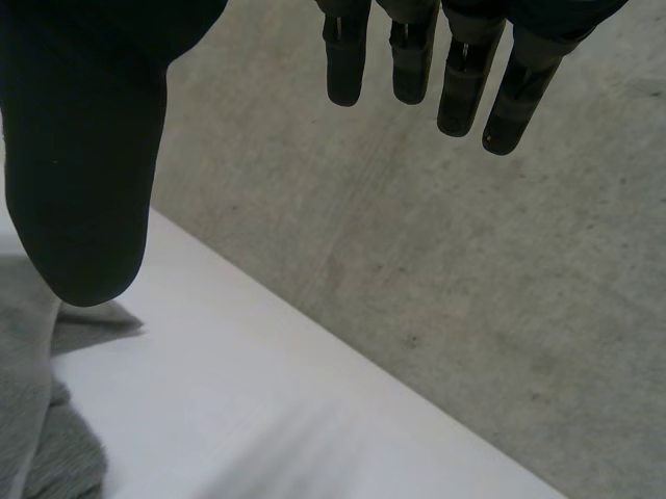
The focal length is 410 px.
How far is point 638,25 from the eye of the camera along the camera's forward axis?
0.559 meters

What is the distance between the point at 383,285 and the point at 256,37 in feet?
1.716

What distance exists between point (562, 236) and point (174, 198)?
726 mm

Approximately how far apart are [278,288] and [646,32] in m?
0.686

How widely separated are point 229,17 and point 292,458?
78.1 cm

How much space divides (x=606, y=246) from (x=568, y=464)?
1.093ft

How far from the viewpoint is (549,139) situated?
604 mm

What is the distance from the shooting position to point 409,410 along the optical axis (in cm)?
63.8

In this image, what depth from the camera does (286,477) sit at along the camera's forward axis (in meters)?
0.404

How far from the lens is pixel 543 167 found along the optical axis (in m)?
0.609

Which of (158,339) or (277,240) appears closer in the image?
(158,339)

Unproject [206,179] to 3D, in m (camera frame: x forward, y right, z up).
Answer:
(0.831, -0.249, 0.136)

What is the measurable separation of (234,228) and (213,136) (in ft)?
0.622

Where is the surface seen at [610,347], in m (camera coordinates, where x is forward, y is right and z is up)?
(0.588, 0.407, -0.147)

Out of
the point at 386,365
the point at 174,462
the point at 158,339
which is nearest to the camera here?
the point at 174,462

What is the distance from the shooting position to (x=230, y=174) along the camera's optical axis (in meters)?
0.809

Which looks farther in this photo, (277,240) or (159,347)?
(277,240)

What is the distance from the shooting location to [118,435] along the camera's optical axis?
36.1cm

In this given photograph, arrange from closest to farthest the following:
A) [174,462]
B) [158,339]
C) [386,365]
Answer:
[174,462]
[158,339]
[386,365]

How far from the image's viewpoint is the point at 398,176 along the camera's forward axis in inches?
27.13

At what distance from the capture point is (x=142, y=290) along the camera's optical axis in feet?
1.948

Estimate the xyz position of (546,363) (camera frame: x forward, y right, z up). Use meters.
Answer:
(0.620, 0.331, -0.179)
